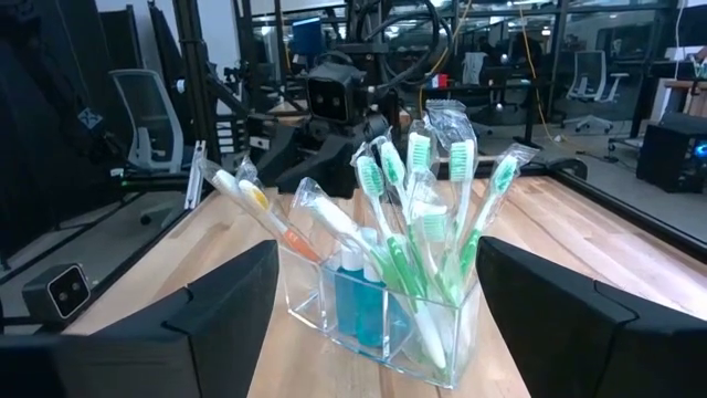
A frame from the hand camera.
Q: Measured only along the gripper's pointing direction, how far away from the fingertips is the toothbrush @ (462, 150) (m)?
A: 0.142
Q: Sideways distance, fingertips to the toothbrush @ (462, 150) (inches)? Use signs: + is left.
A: -2.5
